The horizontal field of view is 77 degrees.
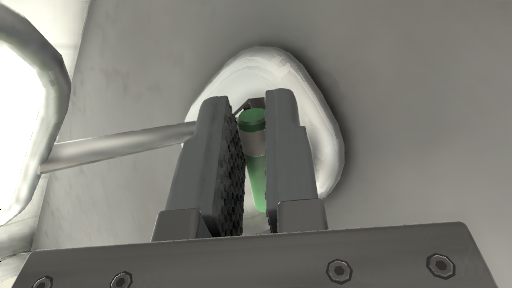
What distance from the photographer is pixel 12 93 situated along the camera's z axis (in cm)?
39.2

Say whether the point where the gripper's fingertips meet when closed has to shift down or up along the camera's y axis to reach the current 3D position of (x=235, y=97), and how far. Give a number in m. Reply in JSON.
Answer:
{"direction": "up", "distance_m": 0.023}

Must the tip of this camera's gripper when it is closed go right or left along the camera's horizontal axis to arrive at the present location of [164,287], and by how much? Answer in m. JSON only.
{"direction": "left", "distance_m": 0.017}

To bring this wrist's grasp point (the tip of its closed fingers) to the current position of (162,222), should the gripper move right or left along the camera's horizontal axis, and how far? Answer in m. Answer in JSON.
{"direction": "left", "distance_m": 0.023}

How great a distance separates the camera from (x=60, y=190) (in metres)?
0.541

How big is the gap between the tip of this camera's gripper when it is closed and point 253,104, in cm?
4.8

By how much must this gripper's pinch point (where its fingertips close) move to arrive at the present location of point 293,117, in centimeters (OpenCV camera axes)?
(1.3, -0.3, -2.8)

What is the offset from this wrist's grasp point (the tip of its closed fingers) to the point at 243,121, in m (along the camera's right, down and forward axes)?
(-0.004, -0.003, -0.005)

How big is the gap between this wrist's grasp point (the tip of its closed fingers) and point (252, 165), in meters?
0.016

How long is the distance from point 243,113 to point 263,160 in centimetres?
2.1

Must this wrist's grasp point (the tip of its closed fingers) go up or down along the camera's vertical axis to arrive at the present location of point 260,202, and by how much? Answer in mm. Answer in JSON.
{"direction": "down", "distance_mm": 33}

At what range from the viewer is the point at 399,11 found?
0.152 meters

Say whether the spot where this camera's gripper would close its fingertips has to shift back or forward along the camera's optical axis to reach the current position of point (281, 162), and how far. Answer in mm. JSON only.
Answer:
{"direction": "back", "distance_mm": 42}

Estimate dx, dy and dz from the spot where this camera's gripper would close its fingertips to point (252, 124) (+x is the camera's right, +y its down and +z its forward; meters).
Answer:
(-0.001, -0.002, -0.006)

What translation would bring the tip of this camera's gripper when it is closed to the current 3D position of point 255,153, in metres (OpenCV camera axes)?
(0.000, 0.010, 0.001)

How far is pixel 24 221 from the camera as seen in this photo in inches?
25.73

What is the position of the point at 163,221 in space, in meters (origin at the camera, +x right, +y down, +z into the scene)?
(-0.023, 0.019, 0.080)

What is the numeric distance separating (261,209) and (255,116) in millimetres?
47

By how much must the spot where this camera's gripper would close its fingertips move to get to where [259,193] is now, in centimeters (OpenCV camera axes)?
(0.2, 2.8, 1.3)
